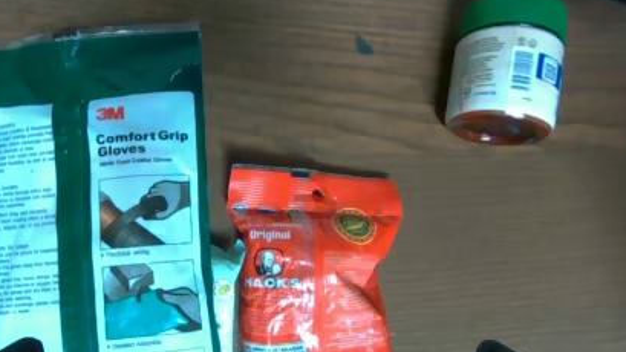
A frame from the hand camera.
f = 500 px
<question>Tell me which of point (153, 110) and point (611, 288) sits nearer to the lens.</question>
<answer>point (153, 110)</answer>
<question>Which of point (115, 276) or point (345, 332) is the shorter distance from the camera?</question>
<answer>point (115, 276)</answer>
<question>Work out how far point (244, 282) is from the camera's viewpoint. [centimetres]</question>
<answer>28.6 cm</answer>
<question>Measure the straight-line distance from point (345, 332) to point (120, 17). [centimetres]</question>
<answer>24.3 cm</answer>
<question>Given 13 cm, is point (120, 17) nearer the camera than that? (Y/N)</question>
<answer>N</answer>
